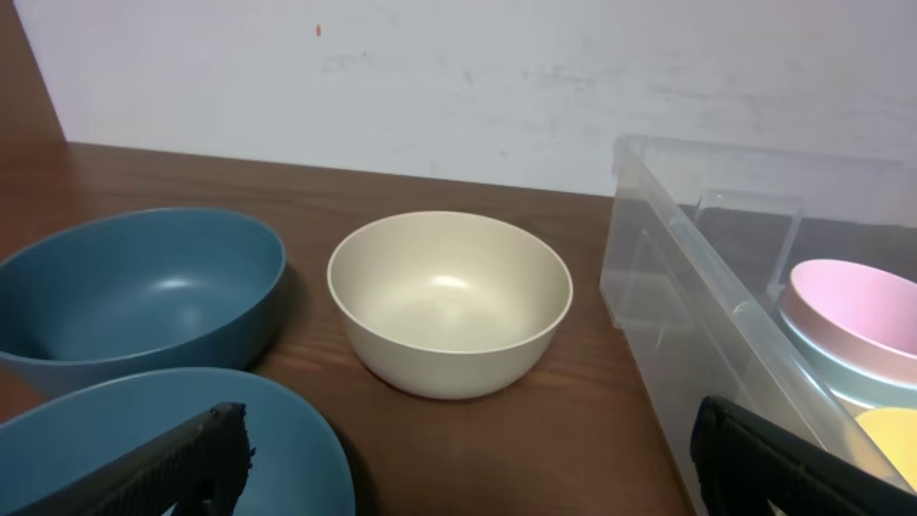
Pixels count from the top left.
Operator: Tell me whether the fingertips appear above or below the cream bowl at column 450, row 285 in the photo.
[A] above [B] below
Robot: B
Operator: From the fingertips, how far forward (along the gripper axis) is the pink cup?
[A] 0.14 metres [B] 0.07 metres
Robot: A
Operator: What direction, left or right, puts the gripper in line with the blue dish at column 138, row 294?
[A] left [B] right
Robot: A
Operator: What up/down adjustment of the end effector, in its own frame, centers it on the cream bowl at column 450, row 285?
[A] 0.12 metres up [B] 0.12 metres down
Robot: B
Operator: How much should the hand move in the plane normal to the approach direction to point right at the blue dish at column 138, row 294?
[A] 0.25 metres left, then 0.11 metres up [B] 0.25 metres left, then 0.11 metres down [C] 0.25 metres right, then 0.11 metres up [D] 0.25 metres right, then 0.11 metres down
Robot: B
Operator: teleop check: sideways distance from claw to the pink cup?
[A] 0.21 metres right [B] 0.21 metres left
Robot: A
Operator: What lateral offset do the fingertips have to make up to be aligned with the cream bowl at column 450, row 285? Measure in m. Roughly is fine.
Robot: 0.01 metres left
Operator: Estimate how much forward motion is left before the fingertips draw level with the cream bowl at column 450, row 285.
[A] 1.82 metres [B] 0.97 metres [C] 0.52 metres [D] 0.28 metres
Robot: D
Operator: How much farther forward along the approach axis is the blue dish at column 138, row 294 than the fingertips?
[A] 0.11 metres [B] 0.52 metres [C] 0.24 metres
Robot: C
